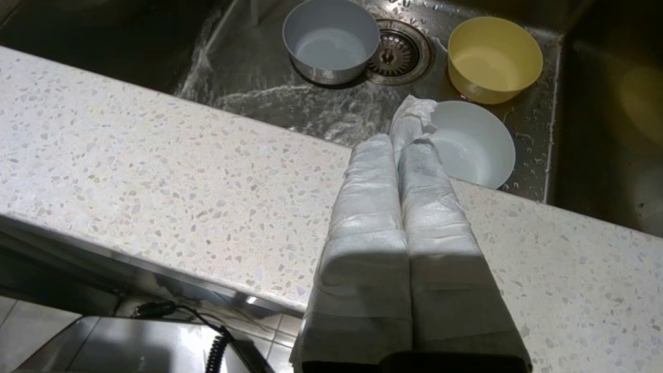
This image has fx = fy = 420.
- measured depth of the point at x=408, y=77: 53cm
- true distance the point at x=370, y=71 to the point at x=596, y=27: 28cm
- Distance (the point at x=611, y=178, the point at x=481, y=110): 17cm
- measured depth of the point at x=596, y=27: 47cm
- range to the point at x=316, y=208: 23cm
- farther object (the point at x=611, y=178 | the point at x=370, y=71): the point at x=370, y=71
- the point at x=316, y=208 → the point at x=408, y=77 length: 36cm
